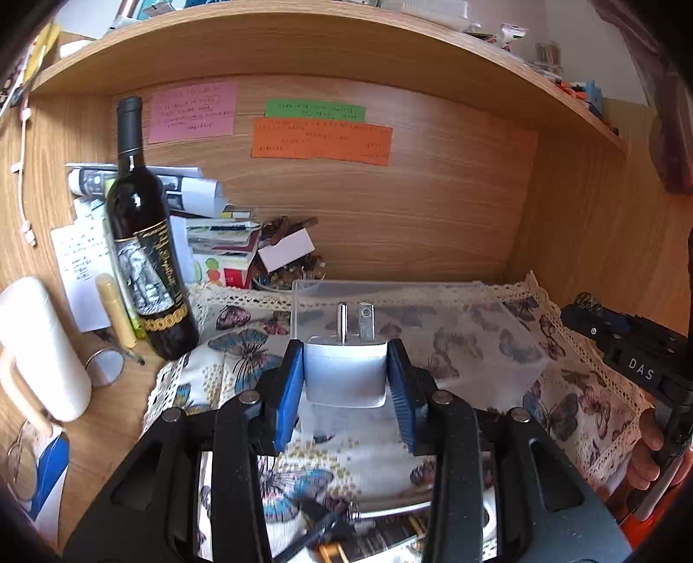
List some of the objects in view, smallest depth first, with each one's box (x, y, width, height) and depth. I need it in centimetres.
1. dark wine bottle: [106, 97, 93, 263]; 17.9 cm
2. rolled white paper: [68, 168, 160, 50]; 24.6 cm
3. pink paper note: [148, 81, 88, 63]; 28.6 cm
4. green paper note: [264, 99, 102, 24]; 30.8 cm
5. butterfly print cloth: [144, 277, 502, 283]; 32.2 cm
6. clear plastic box: [291, 280, 259, 131]; 32.5 cm
7. orange paper note: [252, 118, 141, 48]; 33.9 cm

